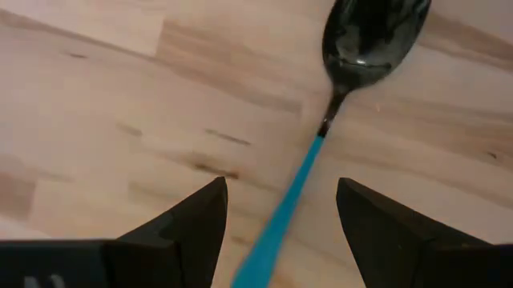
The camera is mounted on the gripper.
the spoon alignment move from the gripper axis (millimeters; positive means right and up):
44, 66
